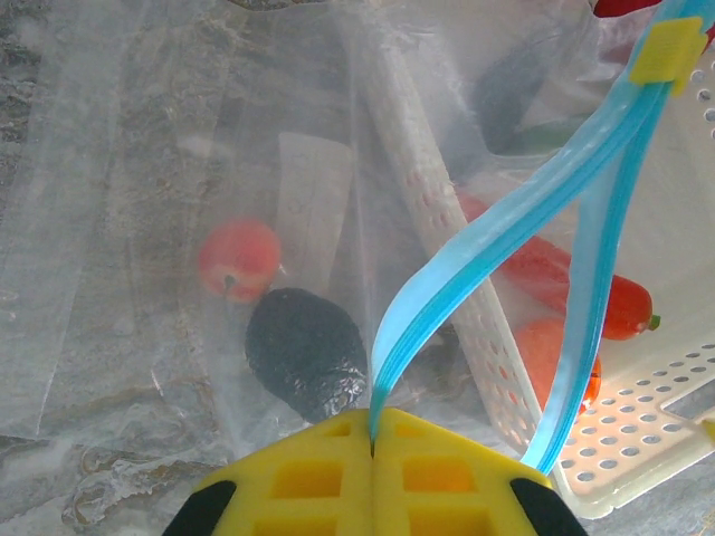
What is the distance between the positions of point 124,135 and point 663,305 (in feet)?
1.248

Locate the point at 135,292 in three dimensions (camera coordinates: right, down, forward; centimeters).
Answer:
(-13.0, 1.3, 24.8)

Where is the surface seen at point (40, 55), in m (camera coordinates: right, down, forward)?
(-0.182, -0.120, 0.245)

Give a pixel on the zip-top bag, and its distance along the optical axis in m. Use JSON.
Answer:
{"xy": [145, 223], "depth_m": 0.252}

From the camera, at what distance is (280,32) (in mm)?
274

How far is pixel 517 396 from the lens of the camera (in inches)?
8.61

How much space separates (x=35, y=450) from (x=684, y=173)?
465 millimetres

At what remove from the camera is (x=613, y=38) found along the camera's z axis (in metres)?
0.313

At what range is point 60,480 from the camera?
23.5cm

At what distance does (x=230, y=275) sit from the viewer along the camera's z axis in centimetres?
26.0

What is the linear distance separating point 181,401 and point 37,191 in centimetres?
14.2

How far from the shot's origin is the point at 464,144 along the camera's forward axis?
11.47 inches

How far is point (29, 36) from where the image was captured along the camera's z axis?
244 mm

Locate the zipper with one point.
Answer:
(492, 229)

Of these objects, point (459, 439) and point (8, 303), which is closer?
point (459, 439)

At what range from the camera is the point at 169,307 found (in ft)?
0.826

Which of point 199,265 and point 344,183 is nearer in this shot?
point 199,265

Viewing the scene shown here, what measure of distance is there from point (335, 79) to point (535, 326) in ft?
0.661

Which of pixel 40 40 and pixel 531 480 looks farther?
pixel 40 40
